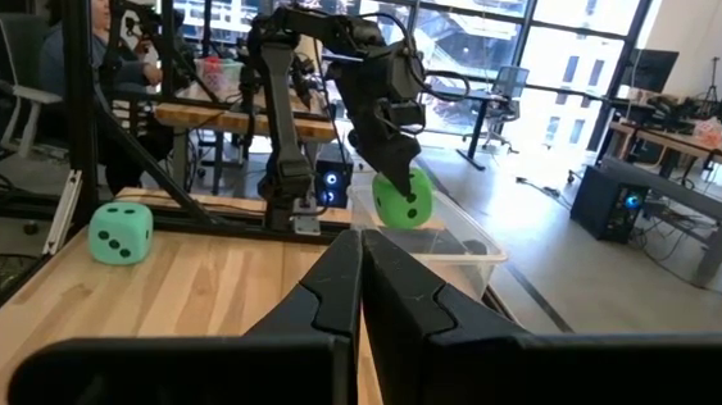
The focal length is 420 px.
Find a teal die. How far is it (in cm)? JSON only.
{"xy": [121, 228], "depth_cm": 65.5}
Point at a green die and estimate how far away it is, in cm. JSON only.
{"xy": [403, 212], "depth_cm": 65.5}
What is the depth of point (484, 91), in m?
4.856
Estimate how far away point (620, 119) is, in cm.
354.0
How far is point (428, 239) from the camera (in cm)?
75.5
